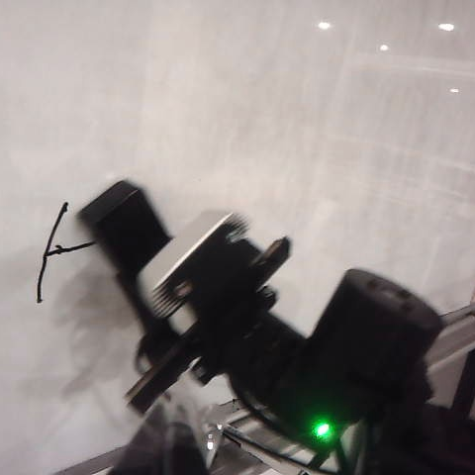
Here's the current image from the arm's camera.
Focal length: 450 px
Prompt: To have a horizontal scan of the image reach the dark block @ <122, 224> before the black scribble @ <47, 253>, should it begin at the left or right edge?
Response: Right

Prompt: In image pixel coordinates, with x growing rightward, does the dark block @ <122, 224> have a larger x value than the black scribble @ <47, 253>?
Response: Yes

